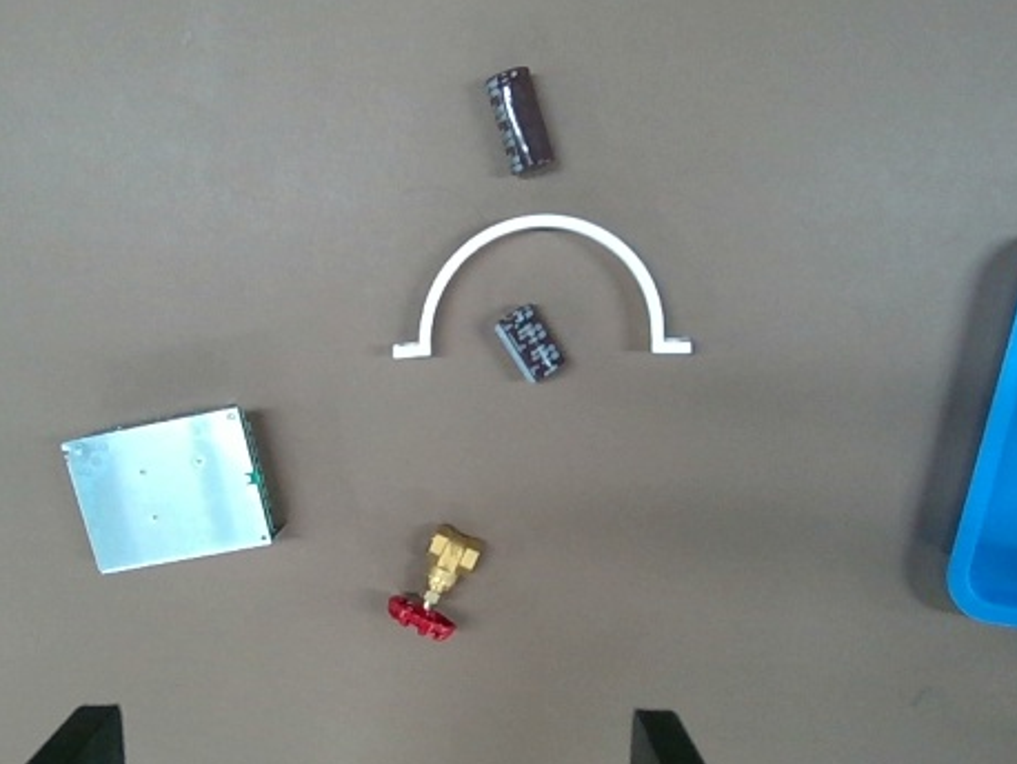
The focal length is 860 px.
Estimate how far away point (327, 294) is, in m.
0.597
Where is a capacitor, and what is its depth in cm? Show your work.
Position in the image: (518, 123)
Endpoints: (505, 72), (536, 172)
Size in the image = √((536 − 505)² + (172 − 72)²) = 105 px
Physical size ≈ 6.4 cm
Distance from the camera = focal length × physical size ÷ size in the image = 860 × 6.4 ÷ 105 = 52.4 cm
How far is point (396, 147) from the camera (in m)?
0.574
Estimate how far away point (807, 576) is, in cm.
61.7
